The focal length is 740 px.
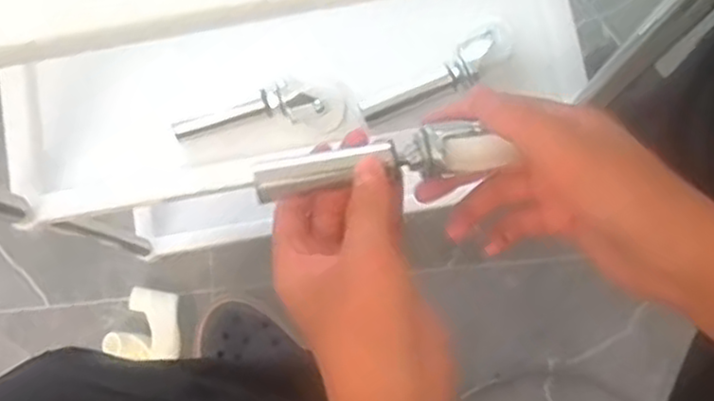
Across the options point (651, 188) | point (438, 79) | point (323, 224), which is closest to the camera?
point (651, 188)

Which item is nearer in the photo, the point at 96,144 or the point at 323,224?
the point at 323,224

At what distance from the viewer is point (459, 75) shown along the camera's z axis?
0.558 metres

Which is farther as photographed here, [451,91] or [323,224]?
[451,91]

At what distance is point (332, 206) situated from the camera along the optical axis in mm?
399

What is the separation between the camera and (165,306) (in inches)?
33.13

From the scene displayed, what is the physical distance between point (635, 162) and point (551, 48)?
26.4 cm

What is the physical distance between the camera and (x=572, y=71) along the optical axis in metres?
0.574

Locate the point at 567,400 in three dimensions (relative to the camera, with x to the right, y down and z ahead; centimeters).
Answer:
(23.8, 22.6, 83.8)

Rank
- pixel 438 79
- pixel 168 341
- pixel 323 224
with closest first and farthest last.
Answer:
pixel 323 224 → pixel 438 79 → pixel 168 341

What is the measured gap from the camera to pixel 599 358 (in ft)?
2.736

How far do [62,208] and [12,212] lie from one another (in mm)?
42

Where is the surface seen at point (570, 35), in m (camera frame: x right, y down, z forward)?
(0.162, -0.125, 0.563)

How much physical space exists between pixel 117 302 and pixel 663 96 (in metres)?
0.630

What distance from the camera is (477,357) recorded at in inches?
33.48

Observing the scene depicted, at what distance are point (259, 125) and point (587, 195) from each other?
0.302 meters

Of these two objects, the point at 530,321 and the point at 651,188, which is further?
the point at 530,321

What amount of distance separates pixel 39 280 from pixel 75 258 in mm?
48

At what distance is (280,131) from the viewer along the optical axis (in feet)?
1.866

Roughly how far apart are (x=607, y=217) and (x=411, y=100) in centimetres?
25.6

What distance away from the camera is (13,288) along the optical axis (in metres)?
0.889

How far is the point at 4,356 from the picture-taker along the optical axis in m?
0.870

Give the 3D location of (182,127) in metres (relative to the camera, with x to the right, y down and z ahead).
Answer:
(-0.132, -0.056, 0.563)
